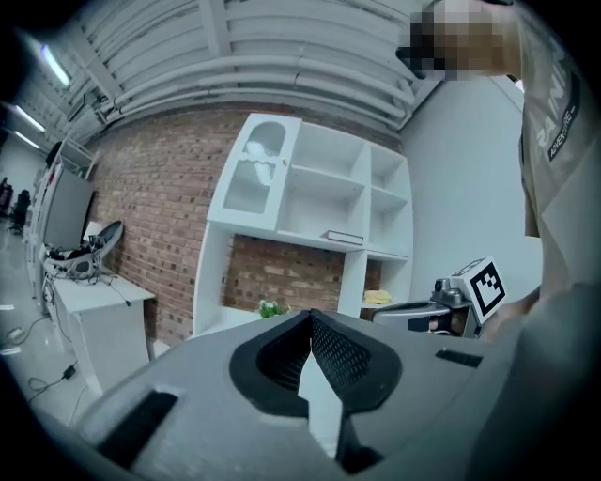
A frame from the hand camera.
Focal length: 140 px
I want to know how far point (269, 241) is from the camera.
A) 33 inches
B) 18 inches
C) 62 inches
A
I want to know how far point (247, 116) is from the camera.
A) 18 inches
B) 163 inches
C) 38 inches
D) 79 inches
C
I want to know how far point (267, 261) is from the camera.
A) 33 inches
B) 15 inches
A
